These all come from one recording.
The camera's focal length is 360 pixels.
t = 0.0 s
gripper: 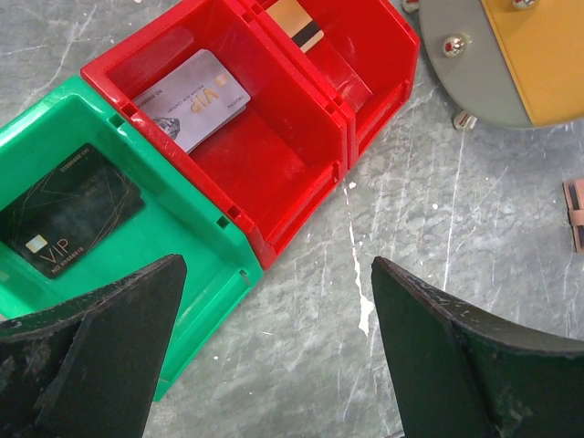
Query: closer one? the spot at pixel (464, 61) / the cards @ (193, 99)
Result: the cards @ (193, 99)
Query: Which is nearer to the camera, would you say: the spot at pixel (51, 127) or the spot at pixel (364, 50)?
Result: the spot at pixel (51, 127)
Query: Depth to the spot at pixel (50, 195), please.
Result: approx. 25.9 cm
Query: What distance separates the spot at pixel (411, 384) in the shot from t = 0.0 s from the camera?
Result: approx. 10.3 cm
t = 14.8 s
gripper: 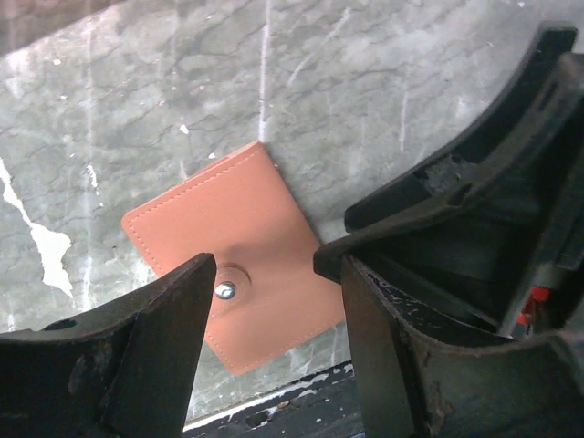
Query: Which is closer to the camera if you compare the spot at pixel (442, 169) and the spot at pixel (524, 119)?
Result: the spot at pixel (524, 119)
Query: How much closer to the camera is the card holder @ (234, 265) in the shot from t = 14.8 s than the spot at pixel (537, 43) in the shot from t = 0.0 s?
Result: 13.3 cm
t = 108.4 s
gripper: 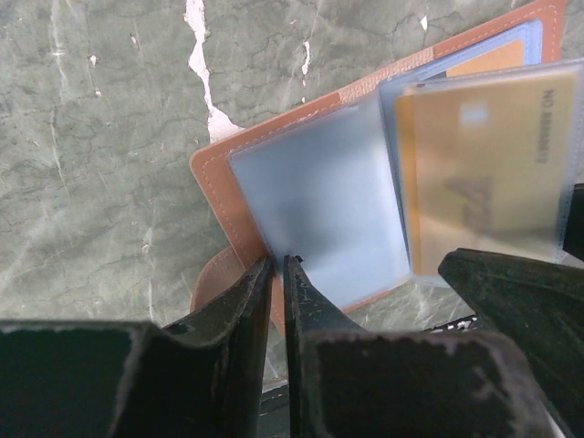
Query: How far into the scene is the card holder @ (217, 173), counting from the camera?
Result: approx. 13.1 cm
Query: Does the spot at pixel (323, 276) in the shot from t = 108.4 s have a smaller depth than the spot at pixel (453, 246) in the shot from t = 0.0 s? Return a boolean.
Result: true
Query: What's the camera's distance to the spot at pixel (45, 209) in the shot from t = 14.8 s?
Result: approx. 16.8 cm
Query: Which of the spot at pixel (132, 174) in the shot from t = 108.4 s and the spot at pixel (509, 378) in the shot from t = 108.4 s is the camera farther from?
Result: the spot at pixel (132, 174) in the shot from t = 108.4 s
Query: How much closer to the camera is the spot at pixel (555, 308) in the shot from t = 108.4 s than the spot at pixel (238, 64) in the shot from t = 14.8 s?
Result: 7.4 cm
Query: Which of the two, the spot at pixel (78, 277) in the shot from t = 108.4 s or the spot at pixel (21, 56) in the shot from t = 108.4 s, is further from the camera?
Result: the spot at pixel (78, 277) in the shot from t = 108.4 s
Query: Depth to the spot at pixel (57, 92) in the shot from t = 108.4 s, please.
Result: approx. 10.7 cm
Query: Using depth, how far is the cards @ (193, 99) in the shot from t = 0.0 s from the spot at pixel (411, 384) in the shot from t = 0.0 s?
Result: approx. 26.6 cm
